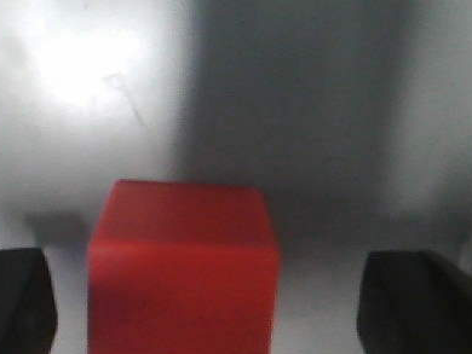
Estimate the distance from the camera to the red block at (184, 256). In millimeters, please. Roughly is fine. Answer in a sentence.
I'd say 104 mm.

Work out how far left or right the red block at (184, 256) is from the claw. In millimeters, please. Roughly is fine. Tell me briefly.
2 mm to the left, roughly.

